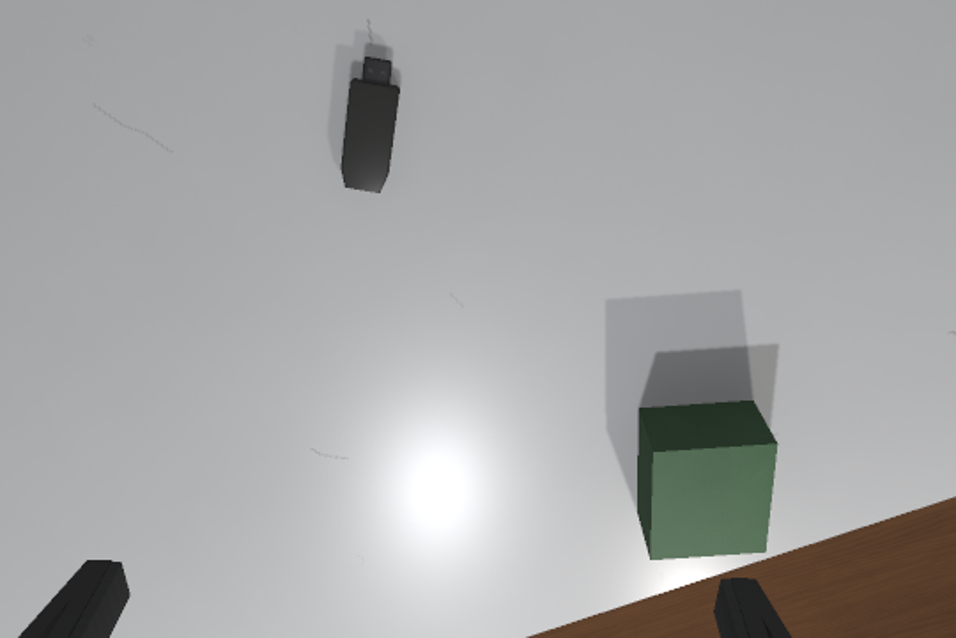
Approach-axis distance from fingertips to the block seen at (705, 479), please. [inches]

approximately 5 inches

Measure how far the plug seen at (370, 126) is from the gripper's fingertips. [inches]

approximately 6 inches

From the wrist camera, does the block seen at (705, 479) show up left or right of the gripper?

right

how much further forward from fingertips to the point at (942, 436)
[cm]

approximately 16 centimetres

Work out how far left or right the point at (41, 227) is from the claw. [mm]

135 millimetres to the left

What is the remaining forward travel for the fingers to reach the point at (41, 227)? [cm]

approximately 15 centimetres

